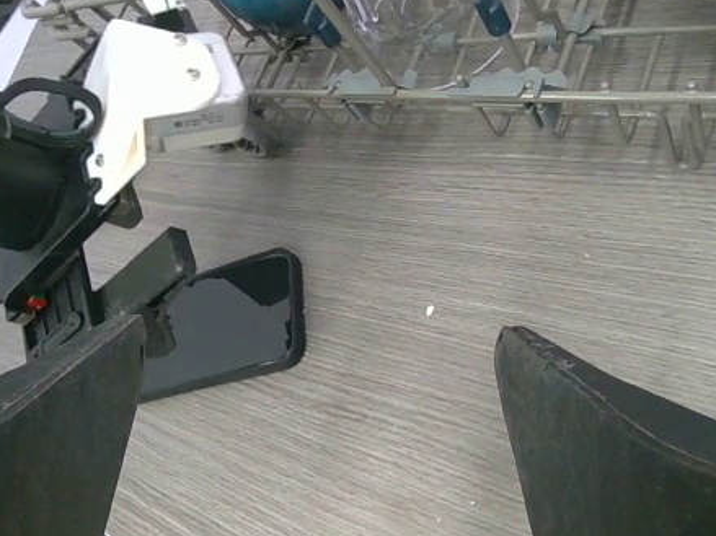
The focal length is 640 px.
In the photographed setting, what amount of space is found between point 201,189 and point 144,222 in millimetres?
58

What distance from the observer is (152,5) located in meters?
0.24

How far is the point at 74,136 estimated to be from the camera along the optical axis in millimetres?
261

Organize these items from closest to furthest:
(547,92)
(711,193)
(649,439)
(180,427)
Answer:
(649,439)
(547,92)
(711,193)
(180,427)

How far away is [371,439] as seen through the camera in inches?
12.95

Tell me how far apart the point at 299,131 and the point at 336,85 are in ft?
0.40

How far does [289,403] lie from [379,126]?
0.18 m

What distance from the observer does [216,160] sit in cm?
46.3

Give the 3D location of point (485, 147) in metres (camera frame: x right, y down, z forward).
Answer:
(0.069, -0.066, 0.353)

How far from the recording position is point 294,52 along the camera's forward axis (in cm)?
40.4

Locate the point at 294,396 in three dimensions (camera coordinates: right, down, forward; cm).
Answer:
(-3.6, 7.3, 36.1)

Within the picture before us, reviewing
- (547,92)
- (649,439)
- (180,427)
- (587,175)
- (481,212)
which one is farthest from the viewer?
(180,427)

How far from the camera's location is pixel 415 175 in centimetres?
37.0

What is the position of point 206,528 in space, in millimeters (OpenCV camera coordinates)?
(-87, 149, 361)

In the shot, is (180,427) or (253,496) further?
(180,427)

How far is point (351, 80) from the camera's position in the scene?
0.30 m

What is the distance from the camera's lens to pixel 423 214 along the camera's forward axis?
35.9cm

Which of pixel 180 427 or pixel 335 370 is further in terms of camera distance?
pixel 180 427

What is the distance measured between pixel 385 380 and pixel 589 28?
0.645 ft

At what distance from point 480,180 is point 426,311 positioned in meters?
0.08

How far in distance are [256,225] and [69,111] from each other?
0.17 m

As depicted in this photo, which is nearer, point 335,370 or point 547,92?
point 547,92

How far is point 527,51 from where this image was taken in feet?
1.05
